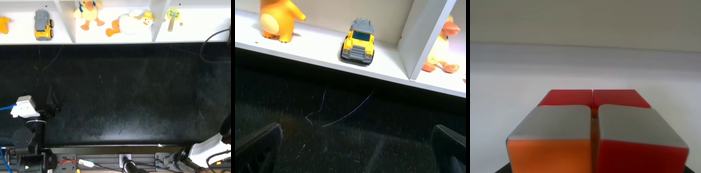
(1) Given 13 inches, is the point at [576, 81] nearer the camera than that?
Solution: yes
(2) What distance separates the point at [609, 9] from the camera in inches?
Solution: 8.3 inches
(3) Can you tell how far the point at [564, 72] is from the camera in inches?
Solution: 8.4 inches
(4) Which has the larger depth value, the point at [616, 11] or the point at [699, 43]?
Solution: the point at [699, 43]
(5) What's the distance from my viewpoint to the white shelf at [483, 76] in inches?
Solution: 7.6 inches
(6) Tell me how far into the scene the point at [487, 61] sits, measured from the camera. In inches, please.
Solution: 8.3 inches
